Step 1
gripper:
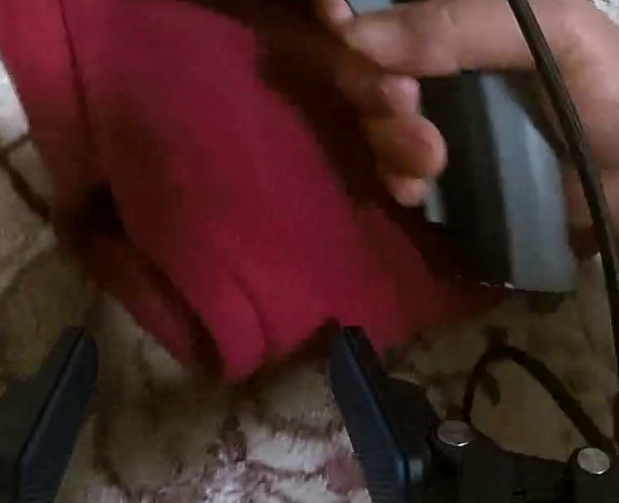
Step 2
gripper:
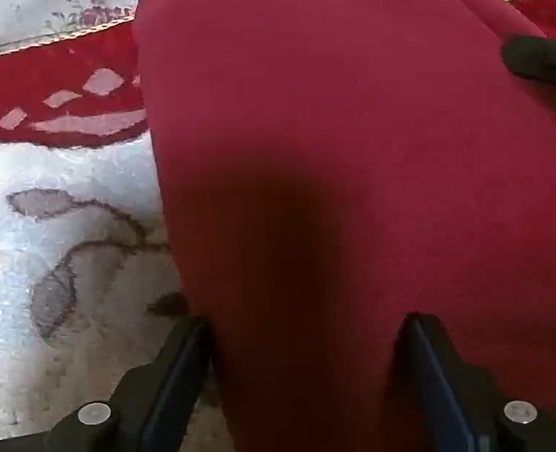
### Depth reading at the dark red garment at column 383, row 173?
The depth is 12.7 cm.

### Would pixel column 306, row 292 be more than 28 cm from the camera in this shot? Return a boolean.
false

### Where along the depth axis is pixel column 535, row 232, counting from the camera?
12.4 cm from the camera.

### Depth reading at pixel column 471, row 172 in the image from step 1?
About 13.4 cm.

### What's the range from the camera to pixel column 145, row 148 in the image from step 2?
The depth is 20.0 cm.

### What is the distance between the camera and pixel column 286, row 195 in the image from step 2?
Pixel column 286, row 195 in the image from step 2 sits about 12.5 cm away.

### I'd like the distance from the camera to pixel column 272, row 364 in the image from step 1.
Its depth is about 16.0 cm.

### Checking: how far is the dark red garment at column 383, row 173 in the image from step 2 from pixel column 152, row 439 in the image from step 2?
About 9.3 cm.

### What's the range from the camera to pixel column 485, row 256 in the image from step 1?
I'd estimate 13.9 cm.

